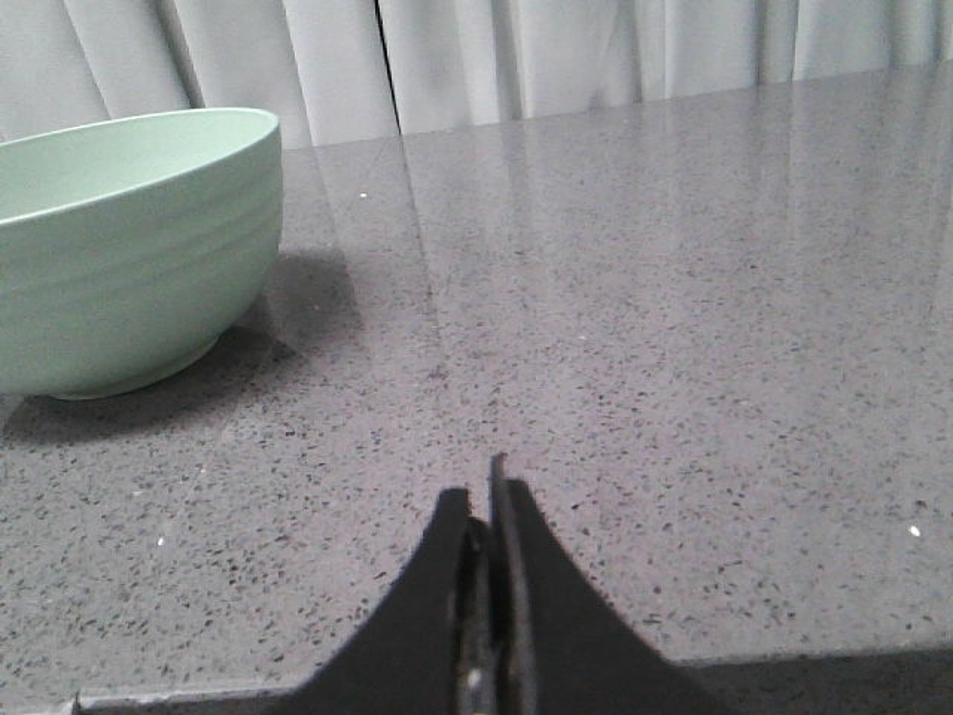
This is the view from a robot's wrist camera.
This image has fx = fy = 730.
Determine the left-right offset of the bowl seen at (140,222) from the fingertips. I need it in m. Left: 0.122 m.
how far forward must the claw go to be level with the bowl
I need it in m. 0.162 m.
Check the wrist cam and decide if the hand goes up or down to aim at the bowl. Up.
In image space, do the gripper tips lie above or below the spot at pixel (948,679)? Above.
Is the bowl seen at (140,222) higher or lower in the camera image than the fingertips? Higher.
